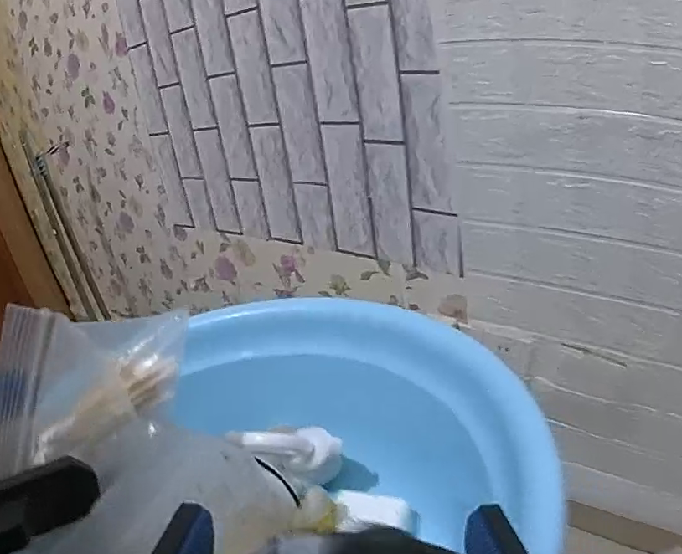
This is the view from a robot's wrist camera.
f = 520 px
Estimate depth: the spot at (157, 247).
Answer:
116.6cm
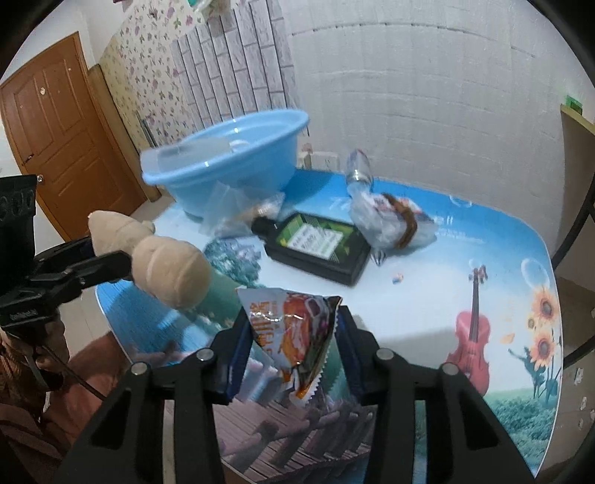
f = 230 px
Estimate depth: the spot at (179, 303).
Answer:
13.7cm
